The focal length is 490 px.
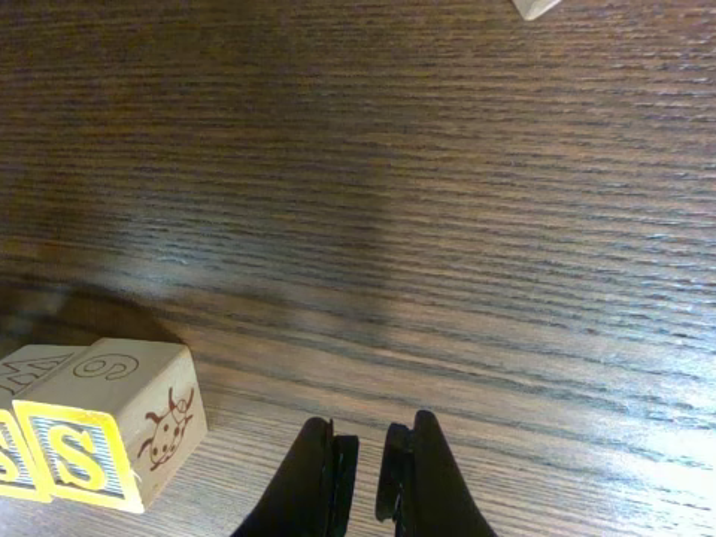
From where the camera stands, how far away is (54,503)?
6.96 inches

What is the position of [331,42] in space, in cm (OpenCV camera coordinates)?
(-0.5, -4.4, 9.4)

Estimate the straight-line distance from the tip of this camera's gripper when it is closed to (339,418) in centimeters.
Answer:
3.2

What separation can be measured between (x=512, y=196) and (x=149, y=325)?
0.326 feet

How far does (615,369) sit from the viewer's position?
10.3 centimetres

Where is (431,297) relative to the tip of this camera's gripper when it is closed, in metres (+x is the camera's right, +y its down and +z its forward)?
(0.020, -0.028, 0.013)

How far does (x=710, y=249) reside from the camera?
0.297 ft

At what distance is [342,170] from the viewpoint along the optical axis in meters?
0.102

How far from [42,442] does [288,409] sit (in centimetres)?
6.0

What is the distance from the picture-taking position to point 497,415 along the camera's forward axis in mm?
114

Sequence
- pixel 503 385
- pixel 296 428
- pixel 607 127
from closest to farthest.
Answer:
1. pixel 607 127
2. pixel 503 385
3. pixel 296 428

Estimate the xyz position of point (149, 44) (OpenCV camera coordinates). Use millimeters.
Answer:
(-45, -49, 102)

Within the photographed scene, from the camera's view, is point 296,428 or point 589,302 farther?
point 296,428

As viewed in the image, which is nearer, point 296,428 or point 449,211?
point 449,211

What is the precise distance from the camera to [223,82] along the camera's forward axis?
4.00 inches

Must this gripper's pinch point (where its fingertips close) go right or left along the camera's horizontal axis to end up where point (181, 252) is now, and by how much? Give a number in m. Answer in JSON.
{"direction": "left", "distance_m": 0.040}

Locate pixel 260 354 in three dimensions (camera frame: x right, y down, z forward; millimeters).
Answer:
(-25, 22, 125)

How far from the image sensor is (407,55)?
9.1 cm

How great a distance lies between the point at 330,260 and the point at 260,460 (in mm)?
69

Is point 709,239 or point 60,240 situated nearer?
point 709,239

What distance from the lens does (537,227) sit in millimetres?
97

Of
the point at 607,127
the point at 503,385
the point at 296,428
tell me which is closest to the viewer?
the point at 607,127

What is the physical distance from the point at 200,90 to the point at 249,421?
0.288 feet

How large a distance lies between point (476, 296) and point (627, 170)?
0.037 metres

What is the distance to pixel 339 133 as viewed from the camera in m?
0.100

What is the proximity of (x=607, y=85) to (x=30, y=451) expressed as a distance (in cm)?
15.0

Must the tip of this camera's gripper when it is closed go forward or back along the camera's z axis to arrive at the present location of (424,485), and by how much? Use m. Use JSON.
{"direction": "back", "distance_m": 0.027}
